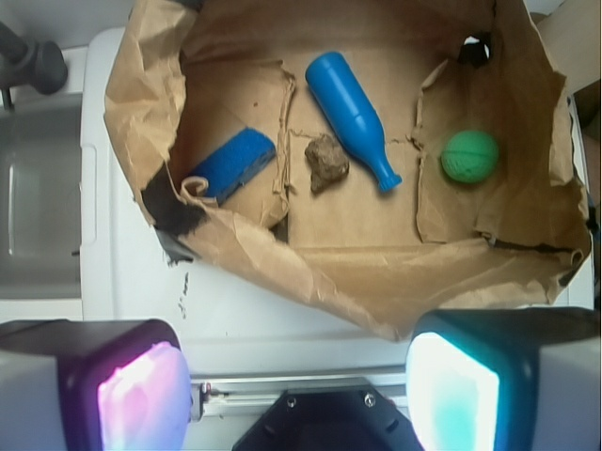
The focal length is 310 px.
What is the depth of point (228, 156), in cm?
22.5
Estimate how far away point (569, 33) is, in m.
0.22
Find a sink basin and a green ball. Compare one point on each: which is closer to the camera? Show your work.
Sink basin: pixel (40, 152), depth ≈ 30.4 cm
Green ball: pixel (471, 154), depth ≈ 21.6 cm
Compare the depths: 21.6 < 30.4
Closer to the camera: green ball
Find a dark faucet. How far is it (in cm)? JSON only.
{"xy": [32, 63], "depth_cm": 23.5}
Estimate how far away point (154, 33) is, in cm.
14.4
